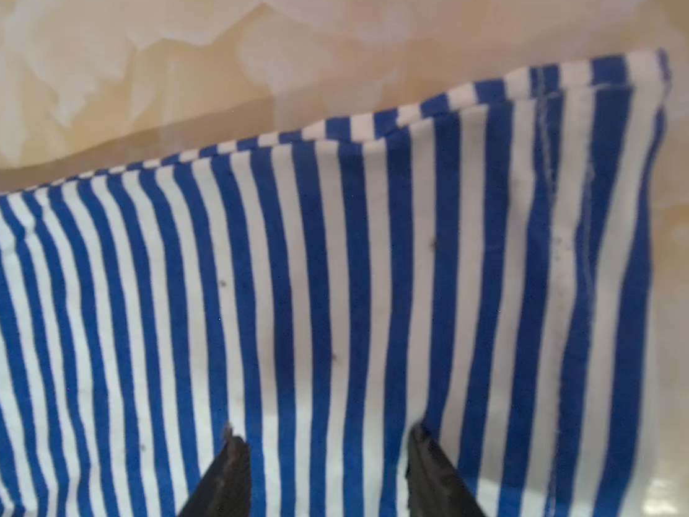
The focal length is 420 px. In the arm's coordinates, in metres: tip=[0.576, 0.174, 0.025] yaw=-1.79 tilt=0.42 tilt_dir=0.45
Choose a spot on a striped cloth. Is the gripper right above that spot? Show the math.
Striped cloth: at (199, 282)
Going straight down, the gripper lands at: (336, 451)
Offset right in the image ≈ -0.033 m
Offset up in the image ≈ 0.037 m
Image right, in the arm's axes = (cos(yaw), sin(yaw)) = (cos(-1.79), sin(-1.79)) = (-0.217, -0.976)
Image up, in the arm's axes = (-sin(yaw), cos(yaw)) = (0.976, -0.217)
Move = offset right · image right + offset up · image up = -0.033 · (-0.217, -0.976) + 0.037 · (0.976, -0.217) = (0.043, 0.024) m
New position = tip + move = (0.576, 0.174) + (0.043, 0.024) = (0.619, 0.198) m
Distance to move = √(0.043² + 0.024²) = 0.049 m
Lined up (within 0.02 m)? 0.049 ≥ 0.02, so no
